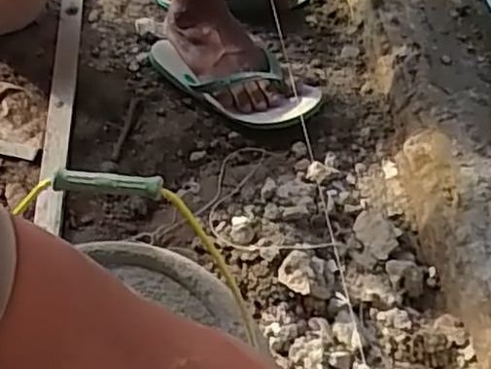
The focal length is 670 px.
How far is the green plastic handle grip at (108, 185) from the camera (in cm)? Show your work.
Edges: (52, 180), (162, 188)
Actual size ≈ 7.5 cm
Size in the image = sqrt((162 - 52)^2 + (188 - 180)^2) = 110 px
Depth = focal length * actual size / size in the image = 670 * 7.5 / 110 = 45.7 cm
